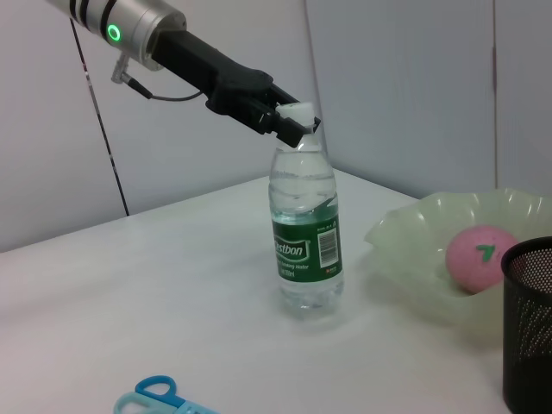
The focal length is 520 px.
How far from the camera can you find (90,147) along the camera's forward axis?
82.6 cm

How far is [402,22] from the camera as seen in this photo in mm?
677

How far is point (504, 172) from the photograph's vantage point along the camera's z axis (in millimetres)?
599

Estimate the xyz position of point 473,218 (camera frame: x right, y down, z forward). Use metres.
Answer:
(0.206, 0.011, 0.566)

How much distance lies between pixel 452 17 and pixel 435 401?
428 millimetres

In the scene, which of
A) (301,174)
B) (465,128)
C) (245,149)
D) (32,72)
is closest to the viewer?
(301,174)

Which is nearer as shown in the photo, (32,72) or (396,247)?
(396,247)

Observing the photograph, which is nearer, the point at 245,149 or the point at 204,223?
the point at 204,223

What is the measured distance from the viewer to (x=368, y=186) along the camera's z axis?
2.671ft

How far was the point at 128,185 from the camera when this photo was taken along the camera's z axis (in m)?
0.871

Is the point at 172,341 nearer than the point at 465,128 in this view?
Yes

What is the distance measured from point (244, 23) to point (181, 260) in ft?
1.387

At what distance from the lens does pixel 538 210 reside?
0.537 m

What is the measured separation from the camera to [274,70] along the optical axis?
90.4 centimetres

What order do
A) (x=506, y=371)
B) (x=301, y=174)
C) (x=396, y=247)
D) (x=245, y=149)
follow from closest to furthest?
(x=506, y=371), (x=301, y=174), (x=396, y=247), (x=245, y=149)

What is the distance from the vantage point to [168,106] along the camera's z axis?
0.855 meters

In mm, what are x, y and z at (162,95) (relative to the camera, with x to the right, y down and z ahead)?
(-192, -182, 845)

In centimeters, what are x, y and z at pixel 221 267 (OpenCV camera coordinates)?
(-7.3, 7.2, 63.0)

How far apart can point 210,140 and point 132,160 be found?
135mm

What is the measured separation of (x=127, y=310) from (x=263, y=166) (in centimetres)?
44.9

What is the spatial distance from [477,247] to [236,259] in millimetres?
291

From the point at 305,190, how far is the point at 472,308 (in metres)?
0.161

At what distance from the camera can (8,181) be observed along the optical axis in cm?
78.3
